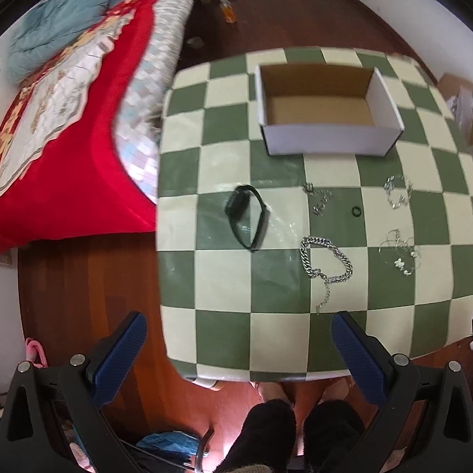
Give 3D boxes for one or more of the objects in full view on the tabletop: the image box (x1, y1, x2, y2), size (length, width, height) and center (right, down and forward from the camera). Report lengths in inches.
- black smartwatch: [224, 185, 269, 251], [3.0, 1.8, 1.2], [0.5, -1.0, 10.8] in
- white cardboard box: [255, 63, 404, 156], [7.5, 5.6, 2.7], [5.0, -7.3, 9.9] in

